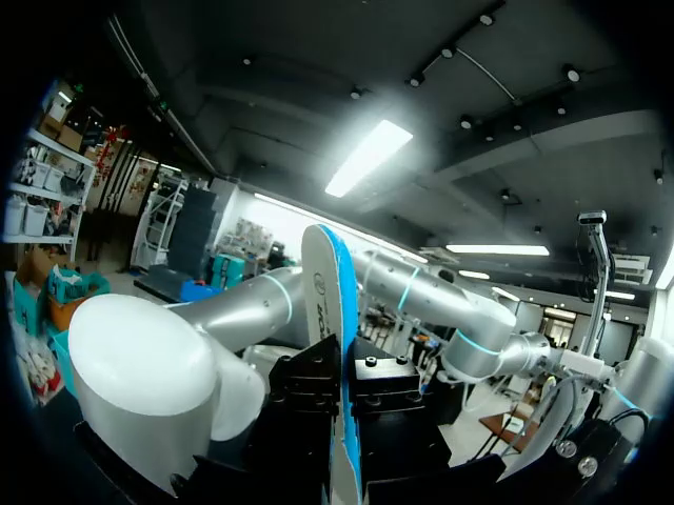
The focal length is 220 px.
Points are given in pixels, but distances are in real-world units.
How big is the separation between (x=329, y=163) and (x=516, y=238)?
3.551m

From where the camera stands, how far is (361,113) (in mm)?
2116

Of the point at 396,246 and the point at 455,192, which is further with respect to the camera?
the point at 396,246

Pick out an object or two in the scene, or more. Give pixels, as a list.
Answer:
- insole (323, 306)

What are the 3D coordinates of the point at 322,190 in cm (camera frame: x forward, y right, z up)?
(442.4, -41.7, 138.5)

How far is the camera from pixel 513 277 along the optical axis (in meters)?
4.461

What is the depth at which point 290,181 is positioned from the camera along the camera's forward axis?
4.294m

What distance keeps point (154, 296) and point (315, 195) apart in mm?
3756

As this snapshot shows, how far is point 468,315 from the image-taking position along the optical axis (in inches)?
15.97

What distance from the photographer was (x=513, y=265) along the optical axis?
395.2 cm

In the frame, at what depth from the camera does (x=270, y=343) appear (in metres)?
1.269

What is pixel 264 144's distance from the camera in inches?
128.56

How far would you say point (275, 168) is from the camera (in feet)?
13.440

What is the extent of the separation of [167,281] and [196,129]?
2.971m

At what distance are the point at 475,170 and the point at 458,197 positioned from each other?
2.794 feet

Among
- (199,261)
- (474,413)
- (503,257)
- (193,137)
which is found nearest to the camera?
(199,261)

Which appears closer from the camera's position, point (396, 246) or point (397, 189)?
point (397, 189)

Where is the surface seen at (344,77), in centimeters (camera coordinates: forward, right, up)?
(166.2, 1.7, 178.9)
